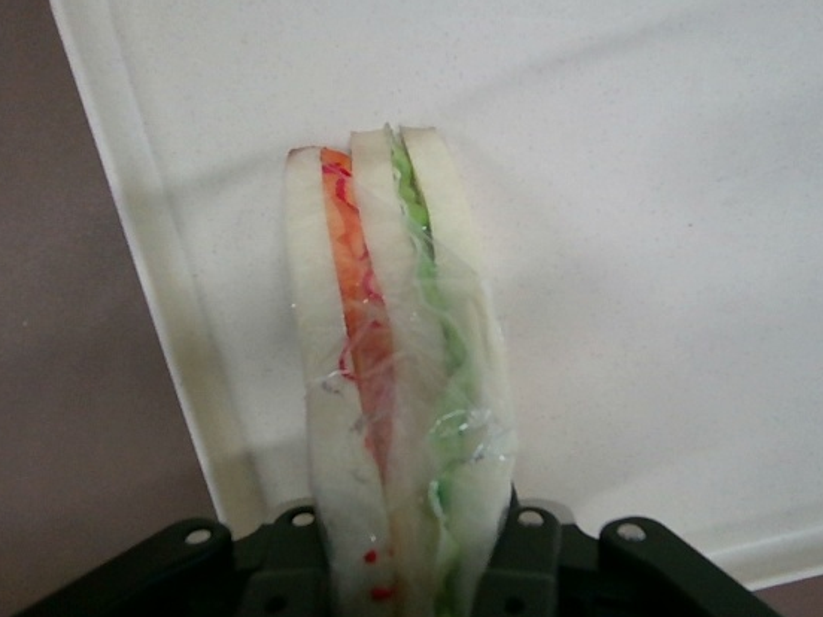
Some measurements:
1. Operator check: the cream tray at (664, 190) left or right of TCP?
Right.
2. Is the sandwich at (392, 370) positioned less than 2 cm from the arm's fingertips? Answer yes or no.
No.
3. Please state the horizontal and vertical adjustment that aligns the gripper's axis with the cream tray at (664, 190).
7.5 cm to the right; 7.9 cm up.
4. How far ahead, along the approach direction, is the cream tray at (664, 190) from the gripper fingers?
4.1 cm.
